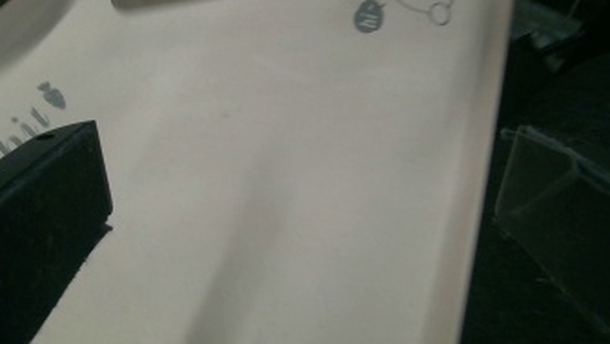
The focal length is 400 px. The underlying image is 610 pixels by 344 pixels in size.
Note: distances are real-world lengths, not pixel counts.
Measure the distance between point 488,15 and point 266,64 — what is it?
0.160m

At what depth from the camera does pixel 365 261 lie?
18.3 cm

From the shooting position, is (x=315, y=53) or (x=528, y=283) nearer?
(x=528, y=283)

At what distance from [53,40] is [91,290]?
0.461ft

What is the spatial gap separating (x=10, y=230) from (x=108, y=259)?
116 millimetres

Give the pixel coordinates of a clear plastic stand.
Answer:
[581,228]

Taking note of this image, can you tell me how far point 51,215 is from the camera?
6.7cm

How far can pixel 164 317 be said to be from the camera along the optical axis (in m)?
0.158

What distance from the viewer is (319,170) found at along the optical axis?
20.0 centimetres

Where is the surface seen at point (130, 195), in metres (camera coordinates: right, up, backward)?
(-0.081, -0.011, -0.177)

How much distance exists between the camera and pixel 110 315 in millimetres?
154

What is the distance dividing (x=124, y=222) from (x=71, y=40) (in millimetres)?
113

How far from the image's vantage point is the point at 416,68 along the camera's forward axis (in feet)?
0.796

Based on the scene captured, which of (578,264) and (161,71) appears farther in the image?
(161,71)

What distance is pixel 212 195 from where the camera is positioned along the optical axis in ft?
0.605

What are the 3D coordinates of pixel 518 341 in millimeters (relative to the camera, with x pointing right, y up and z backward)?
(104, -83, -201)

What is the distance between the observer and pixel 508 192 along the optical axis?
0.086 meters

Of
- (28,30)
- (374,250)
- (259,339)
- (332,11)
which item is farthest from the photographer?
(332,11)
